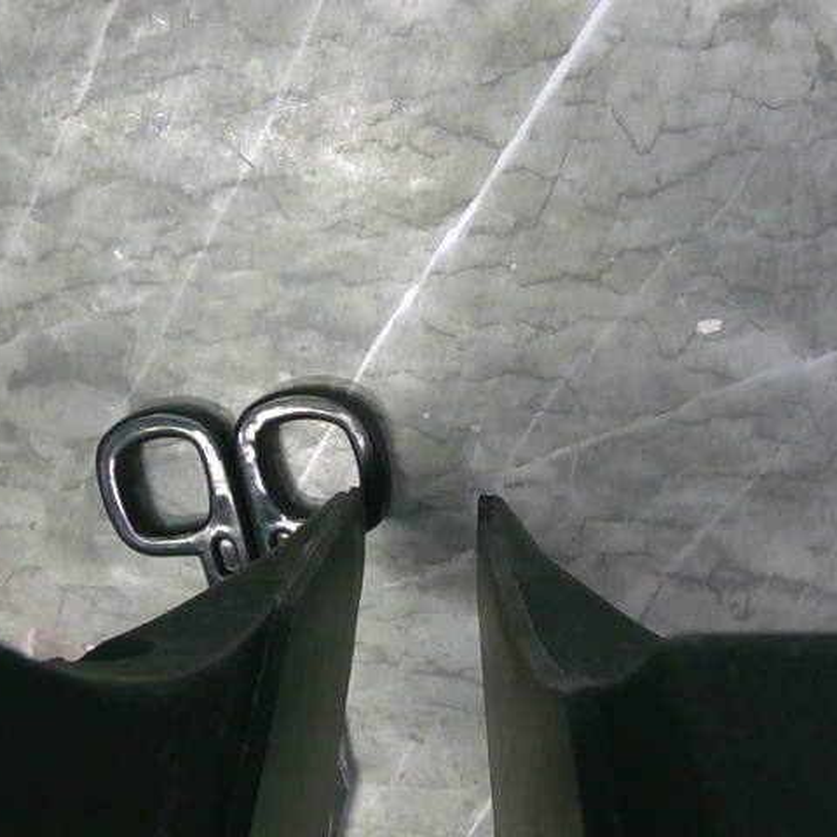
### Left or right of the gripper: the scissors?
left

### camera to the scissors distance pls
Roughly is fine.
160 millimetres

